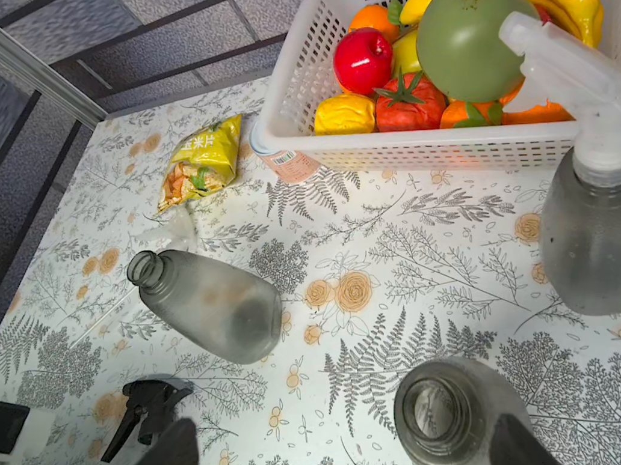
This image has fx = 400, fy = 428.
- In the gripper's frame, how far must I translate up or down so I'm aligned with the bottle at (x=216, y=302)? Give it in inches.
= down: 5.3
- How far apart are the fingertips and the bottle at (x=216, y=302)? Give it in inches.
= 10.8
